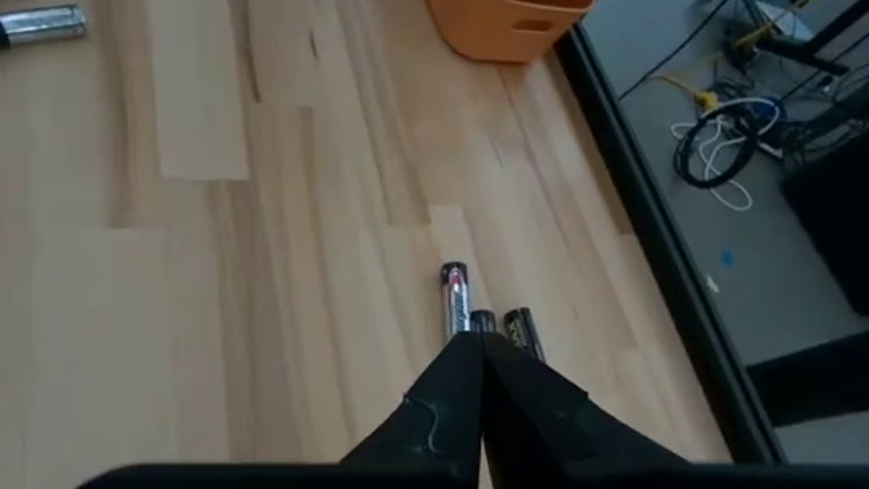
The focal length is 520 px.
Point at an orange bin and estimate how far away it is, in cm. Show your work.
Location: (503, 24)
Edge pixels: (435, 19), (580, 19)
Size in the image = 580 − 435 = 145 px
Actual size ≈ 9.9 cm
Depth = focal length × actual size ÷ size in the image = 520 × 9.9 ÷ 145 = 35.5 cm
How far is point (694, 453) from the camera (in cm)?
29.8
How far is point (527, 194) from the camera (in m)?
0.337
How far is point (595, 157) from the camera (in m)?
0.379
